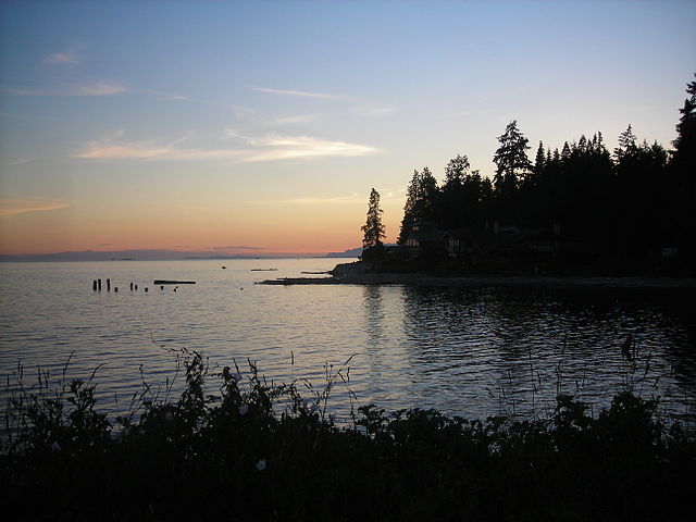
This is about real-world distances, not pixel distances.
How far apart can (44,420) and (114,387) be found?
12.4m

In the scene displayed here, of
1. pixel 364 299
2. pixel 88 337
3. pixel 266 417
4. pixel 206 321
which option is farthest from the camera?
pixel 364 299

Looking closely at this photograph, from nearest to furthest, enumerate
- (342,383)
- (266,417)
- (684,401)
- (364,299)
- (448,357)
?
(266,417) < (684,401) < (342,383) < (448,357) < (364,299)

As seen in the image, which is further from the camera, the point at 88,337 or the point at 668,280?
the point at 668,280

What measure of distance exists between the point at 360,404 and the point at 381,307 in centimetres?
3584

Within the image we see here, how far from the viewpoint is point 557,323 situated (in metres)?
35.7

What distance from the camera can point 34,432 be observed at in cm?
691

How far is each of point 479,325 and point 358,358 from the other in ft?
43.8

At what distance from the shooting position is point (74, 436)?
723cm

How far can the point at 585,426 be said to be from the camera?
766 centimetres

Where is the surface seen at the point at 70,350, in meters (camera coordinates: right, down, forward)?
(-14.54, 4.69, 27.31)

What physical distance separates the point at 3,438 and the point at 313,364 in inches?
533

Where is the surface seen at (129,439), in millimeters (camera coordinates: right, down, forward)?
(-2806, 2302, 6719)

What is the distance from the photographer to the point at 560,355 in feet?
80.6

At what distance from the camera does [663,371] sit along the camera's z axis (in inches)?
810

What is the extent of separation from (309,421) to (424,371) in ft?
47.5

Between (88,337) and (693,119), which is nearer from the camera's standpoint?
(88,337)

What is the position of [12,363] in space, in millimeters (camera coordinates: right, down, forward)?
(-15001, 4595, 23344)

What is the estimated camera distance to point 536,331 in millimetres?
32375

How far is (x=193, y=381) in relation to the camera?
7.53m

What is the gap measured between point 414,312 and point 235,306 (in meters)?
20.9

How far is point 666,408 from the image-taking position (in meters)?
14.6

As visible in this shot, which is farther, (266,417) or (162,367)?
(162,367)
